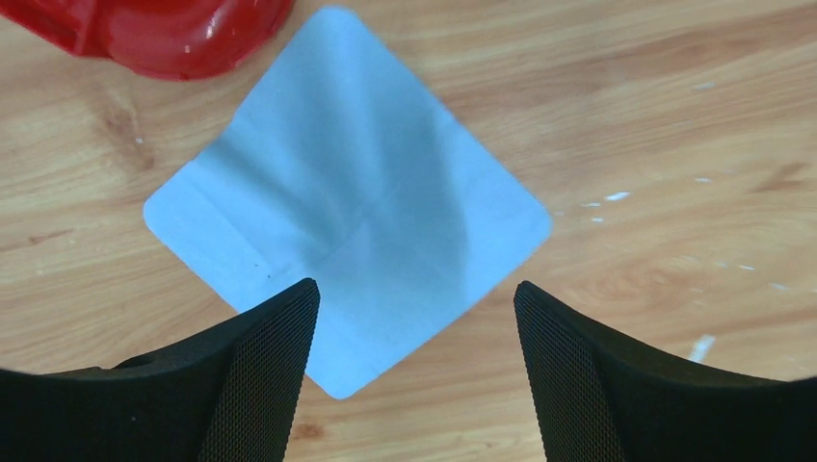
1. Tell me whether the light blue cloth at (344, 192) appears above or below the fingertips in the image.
above
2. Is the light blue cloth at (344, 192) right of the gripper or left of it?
left
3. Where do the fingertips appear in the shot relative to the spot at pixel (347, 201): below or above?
below
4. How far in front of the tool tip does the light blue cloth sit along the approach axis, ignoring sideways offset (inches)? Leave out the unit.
1.9
